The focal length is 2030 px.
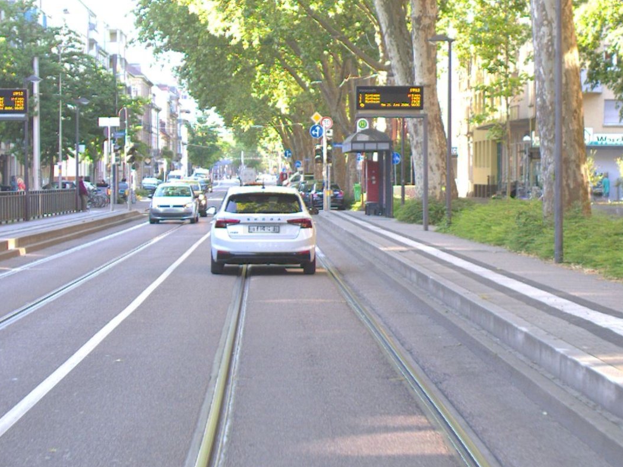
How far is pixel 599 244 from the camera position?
28741 mm

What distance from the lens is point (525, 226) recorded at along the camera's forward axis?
3775 cm

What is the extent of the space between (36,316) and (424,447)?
37.3 ft

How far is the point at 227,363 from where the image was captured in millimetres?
16783

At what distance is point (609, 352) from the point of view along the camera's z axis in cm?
1383

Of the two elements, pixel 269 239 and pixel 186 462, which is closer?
pixel 186 462

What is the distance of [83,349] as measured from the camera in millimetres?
17716

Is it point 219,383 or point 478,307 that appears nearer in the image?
point 219,383

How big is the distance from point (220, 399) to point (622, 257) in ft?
42.7

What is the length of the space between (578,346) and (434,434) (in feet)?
8.26

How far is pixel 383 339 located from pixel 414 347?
998 mm

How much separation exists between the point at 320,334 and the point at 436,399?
227 inches

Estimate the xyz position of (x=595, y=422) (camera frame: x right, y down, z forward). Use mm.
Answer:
(1604, 1061, 11548)

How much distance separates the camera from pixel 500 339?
17272mm

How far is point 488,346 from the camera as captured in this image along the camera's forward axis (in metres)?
17.4

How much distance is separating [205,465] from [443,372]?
5347mm

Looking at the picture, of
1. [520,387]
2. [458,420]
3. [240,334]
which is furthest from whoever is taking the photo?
[240,334]

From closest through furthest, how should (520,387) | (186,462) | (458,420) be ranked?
(186,462) < (458,420) < (520,387)

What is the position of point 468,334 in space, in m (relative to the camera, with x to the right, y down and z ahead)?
(1.49, 0.95, 19.33)

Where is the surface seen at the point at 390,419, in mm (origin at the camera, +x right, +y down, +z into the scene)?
(497, 1165, 12814)

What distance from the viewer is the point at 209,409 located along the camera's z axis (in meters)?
13.3

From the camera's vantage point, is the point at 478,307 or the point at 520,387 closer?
the point at 520,387

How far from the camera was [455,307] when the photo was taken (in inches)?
859
